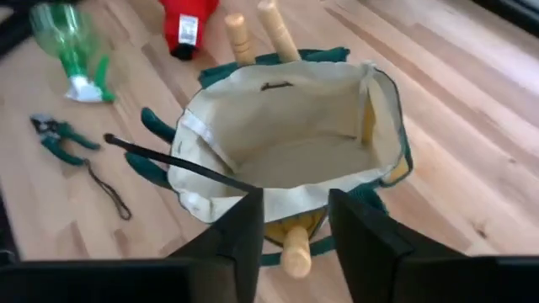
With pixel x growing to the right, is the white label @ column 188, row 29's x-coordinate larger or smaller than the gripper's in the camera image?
Smaller
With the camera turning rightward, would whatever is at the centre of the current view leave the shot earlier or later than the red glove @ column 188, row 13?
Later
